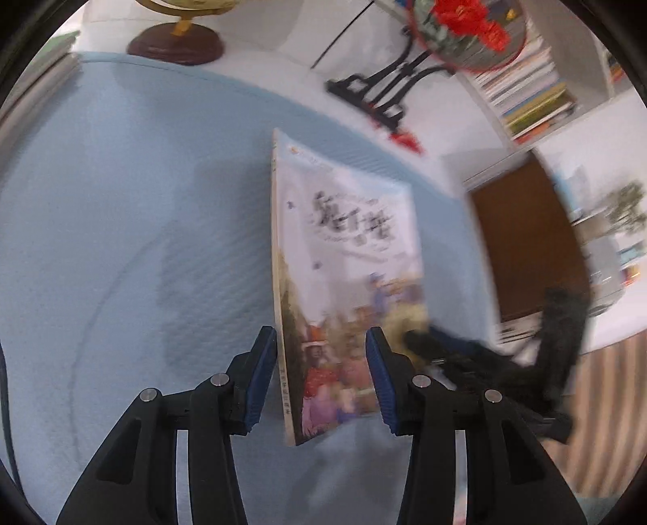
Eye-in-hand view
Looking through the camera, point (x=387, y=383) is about 7.8 cm away.
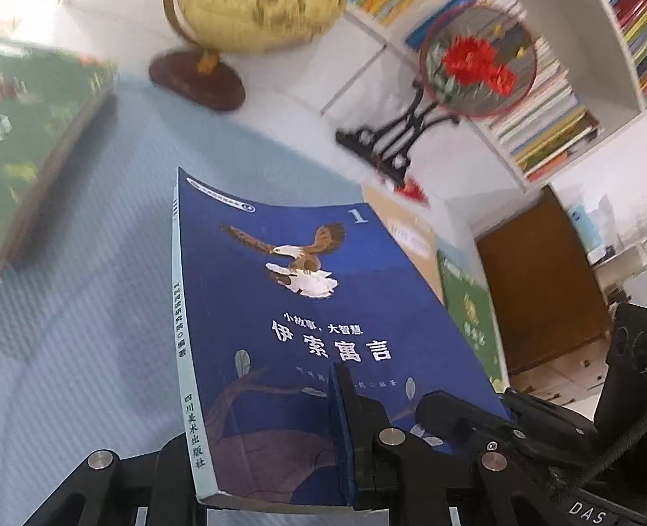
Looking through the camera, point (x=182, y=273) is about 13.0 cm away.
